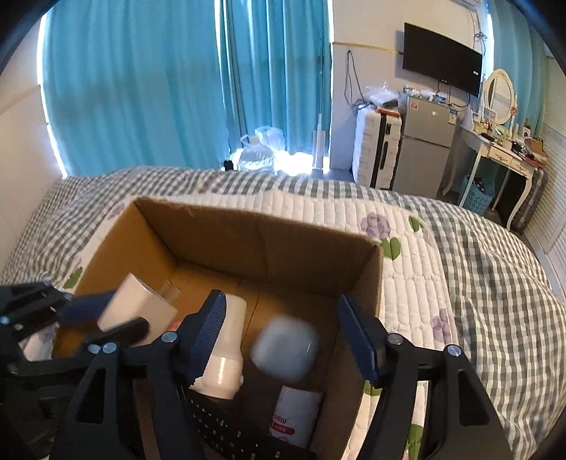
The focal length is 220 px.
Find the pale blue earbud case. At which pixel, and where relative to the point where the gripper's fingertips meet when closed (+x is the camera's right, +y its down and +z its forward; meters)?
(284,349), offset (0.001, 0.070, 0.060)

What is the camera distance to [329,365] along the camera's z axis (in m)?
0.176

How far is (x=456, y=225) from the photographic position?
264 millimetres

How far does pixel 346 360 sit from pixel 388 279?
12.9cm

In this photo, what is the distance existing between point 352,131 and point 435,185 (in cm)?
83.4

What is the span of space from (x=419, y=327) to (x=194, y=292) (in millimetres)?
258

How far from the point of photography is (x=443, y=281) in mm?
221

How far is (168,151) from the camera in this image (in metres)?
1.189

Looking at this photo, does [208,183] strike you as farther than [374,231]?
Yes

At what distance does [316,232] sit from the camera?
146 mm

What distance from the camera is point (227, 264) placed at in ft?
0.735

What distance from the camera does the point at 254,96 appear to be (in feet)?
5.548

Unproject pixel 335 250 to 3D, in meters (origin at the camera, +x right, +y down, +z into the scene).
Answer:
(0.037, 0.009, 0.153)

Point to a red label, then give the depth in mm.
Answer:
(295, 410), 134 mm

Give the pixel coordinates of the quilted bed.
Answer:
[460, 269]

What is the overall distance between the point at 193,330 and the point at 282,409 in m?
0.122

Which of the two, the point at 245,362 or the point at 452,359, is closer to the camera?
the point at 452,359

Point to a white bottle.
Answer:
(226,354)

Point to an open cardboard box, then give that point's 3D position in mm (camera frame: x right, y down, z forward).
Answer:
[247, 230], at (-27, -5, 168)

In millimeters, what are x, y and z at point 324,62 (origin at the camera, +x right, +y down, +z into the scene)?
(348, -1452, 1363)

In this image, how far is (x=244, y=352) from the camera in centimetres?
19.0
